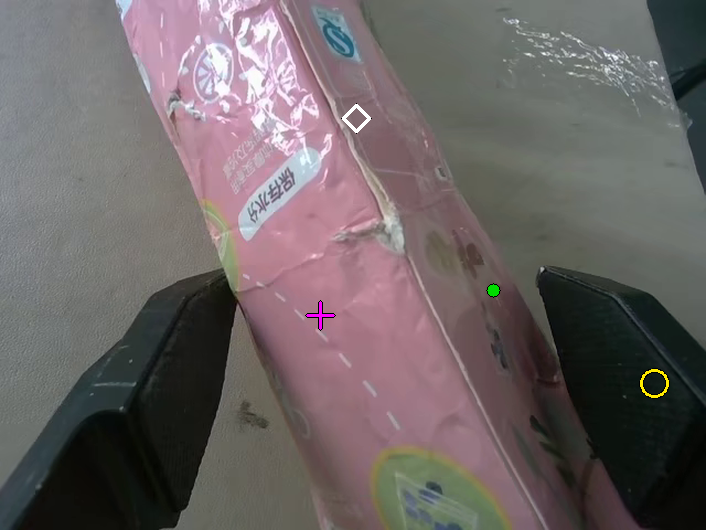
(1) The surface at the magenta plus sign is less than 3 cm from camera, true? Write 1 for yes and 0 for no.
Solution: 0
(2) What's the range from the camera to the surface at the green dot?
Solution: around 8.3 cm
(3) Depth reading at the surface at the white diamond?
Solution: around 7.3 cm
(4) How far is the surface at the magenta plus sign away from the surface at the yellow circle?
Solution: around 5.1 cm
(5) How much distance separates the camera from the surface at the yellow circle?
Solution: around 6.3 cm
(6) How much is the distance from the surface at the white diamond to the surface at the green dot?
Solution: around 4.0 cm
